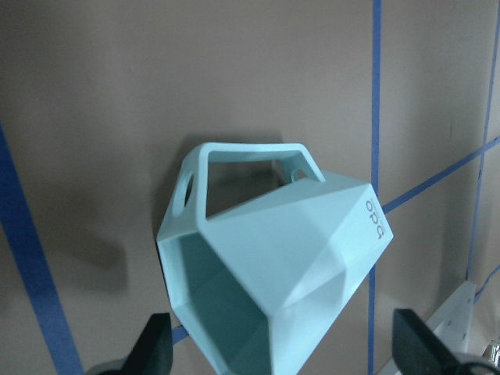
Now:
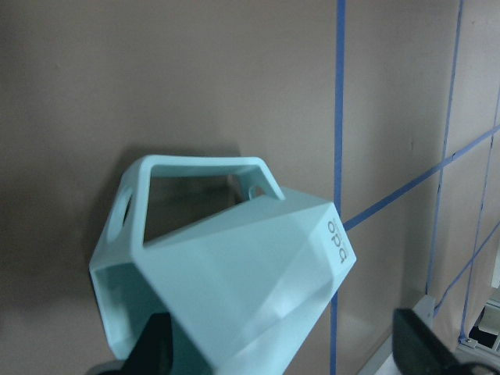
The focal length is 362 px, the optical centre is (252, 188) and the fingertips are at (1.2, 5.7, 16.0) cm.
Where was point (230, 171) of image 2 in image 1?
[274, 156]
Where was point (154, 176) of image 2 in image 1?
[210, 161]
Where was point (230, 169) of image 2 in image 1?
[274, 155]
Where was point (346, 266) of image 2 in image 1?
[383, 242]
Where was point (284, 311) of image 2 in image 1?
[326, 277]
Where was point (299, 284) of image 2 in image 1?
[340, 254]
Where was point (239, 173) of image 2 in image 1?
[282, 158]
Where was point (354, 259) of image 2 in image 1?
[391, 236]
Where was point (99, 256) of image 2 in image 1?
[166, 230]
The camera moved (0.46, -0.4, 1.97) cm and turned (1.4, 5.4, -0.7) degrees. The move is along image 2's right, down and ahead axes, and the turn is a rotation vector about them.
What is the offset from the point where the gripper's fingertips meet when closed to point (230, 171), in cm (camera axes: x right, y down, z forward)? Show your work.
In image 1: (274, 156)
Lens distortion: small
With the camera's turn undone = (274, 156) rotated by (-1.4, -5.4, 0.7) degrees = (240, 165)
Disparity in x = 240 - 230 = 10 px
Pixels from centre = 240 - 252 = -12 px
Depth = (focal length × move right - pixels from centre × move ahead) / disparity = (362 × 0.46 - (-12) × 1.97) / 10 = (166.52 - (-23.64)) / 10 = 190.16 / 10 = 19.0 cm
Right of the camera = (x - centre x) × depth / focal length = (230 - 252) × 19.0 / 362 = -1.2 cm
Down from the camera = (y - centre y) × depth / focal length = (171 - 188) × 19.0 / 362 = -0.9 cm
Offset = (right, down, depth) - fingertips = (-1.2, -0.9, 19.0) - (1.2, 5.7, 16.0) = (-2.4, -6.6, 3.0) cm
Between the fingers? no
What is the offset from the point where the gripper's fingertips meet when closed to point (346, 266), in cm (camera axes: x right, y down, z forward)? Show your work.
In image 1: (383, 242)
Lens distortion: small
With the camera's turn undone = (383, 242) rotated by (-1.4, -5.4, 0.7) degrees = (345, 251)
Disparity in y = 251 - 266 = -15 px
Pixels from centre = 251 - 188 = 63 px
Depth = (focal length × move down - pixels from centre × move ahead) / disparity = (362 × (-0.4) - 63 × 1.97) / (-15) = (-144.8 - 124.11) / (-15) = -268.91 / (-15) = 17.9 cm
Right of the camera = (x - centre x) × depth / focal length = (346 - 252) × 17.9 / 362 = 4.6 cm
Down from the camera = (y - centre y) × depth / focal length = (266 - 188) × 17.9 / 362 = 3.9 cm
Offset = (right, down, depth) - fingertips = (4.6, 3.9, 17.9) - (1.2, 5.7, 16.0) = (3.4, -1.8, 1.9) cm
Between the fingers? no
